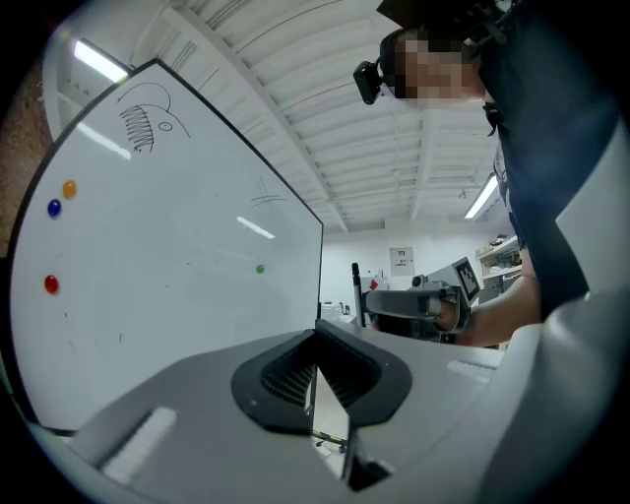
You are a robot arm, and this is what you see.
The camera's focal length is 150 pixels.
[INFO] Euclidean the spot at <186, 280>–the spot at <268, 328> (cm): 36
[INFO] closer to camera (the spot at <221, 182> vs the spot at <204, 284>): spot at <204, 284>
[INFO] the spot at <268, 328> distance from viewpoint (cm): 53
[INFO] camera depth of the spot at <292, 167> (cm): 201
